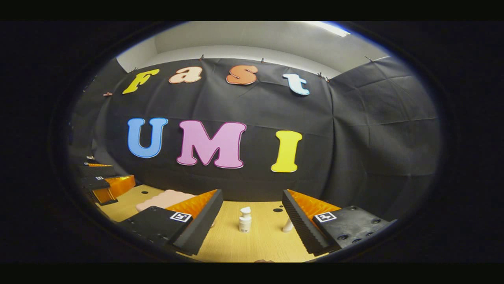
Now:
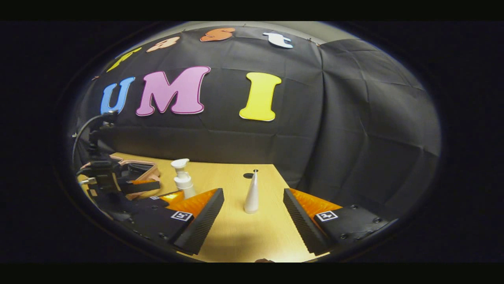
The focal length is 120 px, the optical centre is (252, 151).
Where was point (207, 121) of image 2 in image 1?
[245, 174]
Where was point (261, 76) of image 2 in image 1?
[287, 134]
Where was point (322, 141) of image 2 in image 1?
[331, 180]
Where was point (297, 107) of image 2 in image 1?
[313, 157]
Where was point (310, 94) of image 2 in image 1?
[323, 144]
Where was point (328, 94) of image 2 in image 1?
[336, 140]
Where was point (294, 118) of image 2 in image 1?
[311, 167]
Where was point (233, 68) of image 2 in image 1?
[264, 126]
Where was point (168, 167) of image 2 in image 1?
hidden
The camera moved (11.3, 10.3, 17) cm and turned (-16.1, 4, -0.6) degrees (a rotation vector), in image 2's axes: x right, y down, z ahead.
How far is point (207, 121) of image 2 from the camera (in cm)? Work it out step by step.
In image 1: (245, 174)
Lens distortion: too large to triangulate
Estimated depth ≈ 48.0 cm
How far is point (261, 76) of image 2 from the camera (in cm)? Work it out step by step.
In image 1: (287, 134)
Lens distortion: too large to triangulate
Estimated depth ≈ 42.1 cm
